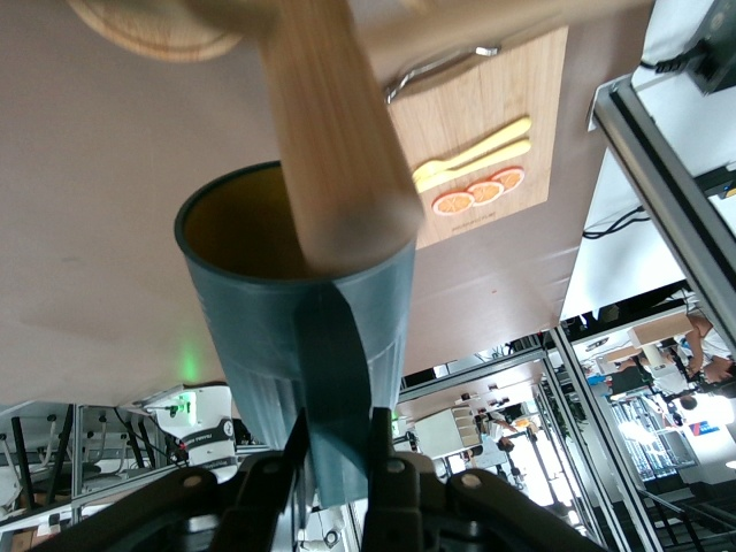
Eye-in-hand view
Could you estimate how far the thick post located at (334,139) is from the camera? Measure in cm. The thick post located at (334,139) sits about 16.8 centimeters away.
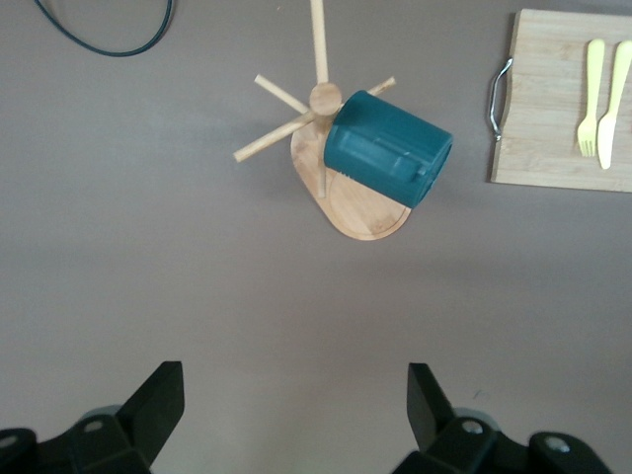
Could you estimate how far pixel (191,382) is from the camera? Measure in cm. Pixel (191,382) sits about 64.8 centimeters away.
